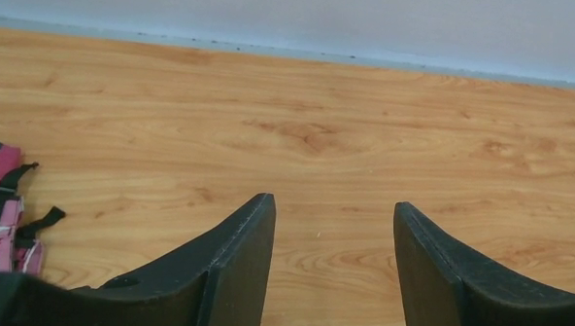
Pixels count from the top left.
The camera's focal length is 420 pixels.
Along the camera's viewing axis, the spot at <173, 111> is 57.1 centimeters out.
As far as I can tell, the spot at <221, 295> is 8.6 centimeters from the camera.
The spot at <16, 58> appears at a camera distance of 56.8 centimeters.
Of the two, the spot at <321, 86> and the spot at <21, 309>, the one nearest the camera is the spot at <21, 309>.
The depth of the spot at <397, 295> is 49.4 centimeters.
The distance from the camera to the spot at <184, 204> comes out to 50.6 centimeters.
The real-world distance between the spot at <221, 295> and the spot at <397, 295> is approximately 45.3 centimeters.
